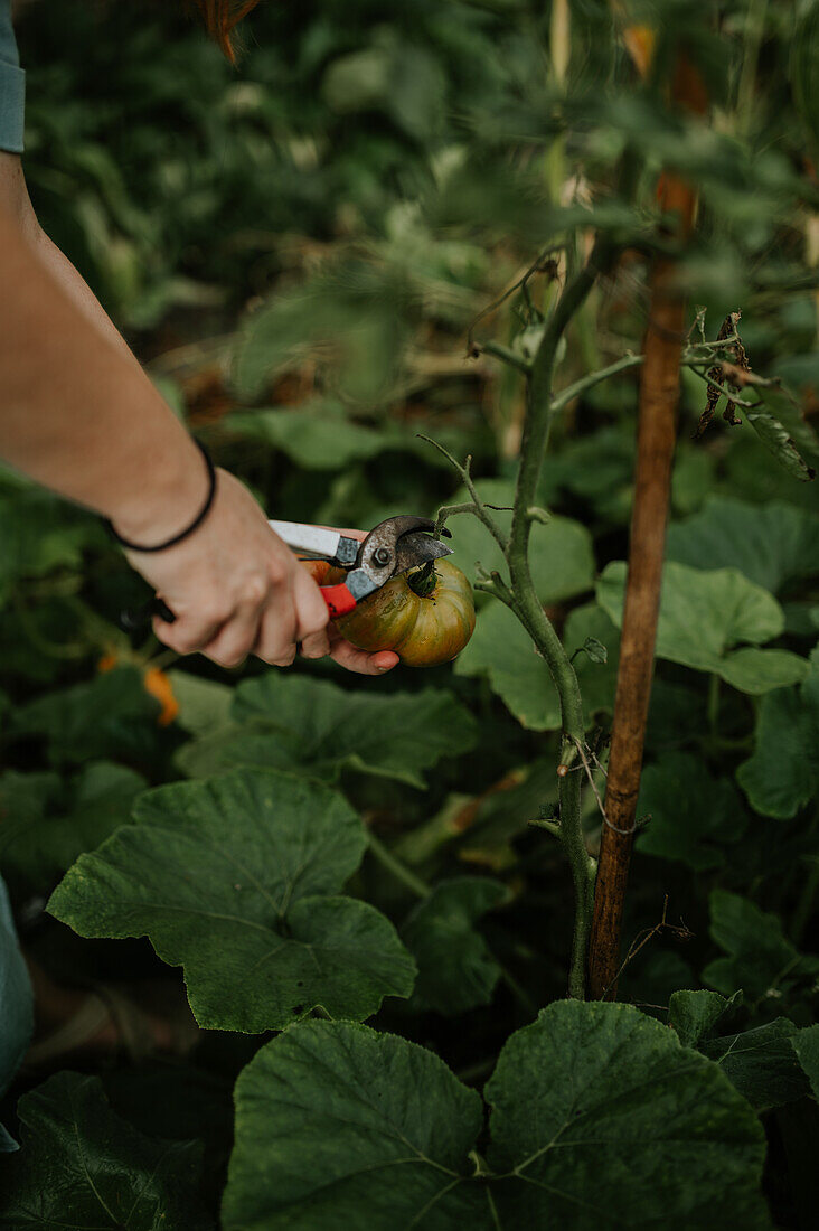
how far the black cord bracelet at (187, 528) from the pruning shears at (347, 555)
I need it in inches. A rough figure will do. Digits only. 6
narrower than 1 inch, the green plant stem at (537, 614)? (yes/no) yes
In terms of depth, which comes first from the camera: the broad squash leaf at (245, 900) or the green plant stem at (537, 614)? green plant stem
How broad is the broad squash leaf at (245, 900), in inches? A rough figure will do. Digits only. 8
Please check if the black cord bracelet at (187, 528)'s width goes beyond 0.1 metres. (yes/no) no
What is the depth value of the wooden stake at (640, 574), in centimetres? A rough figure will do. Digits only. 76
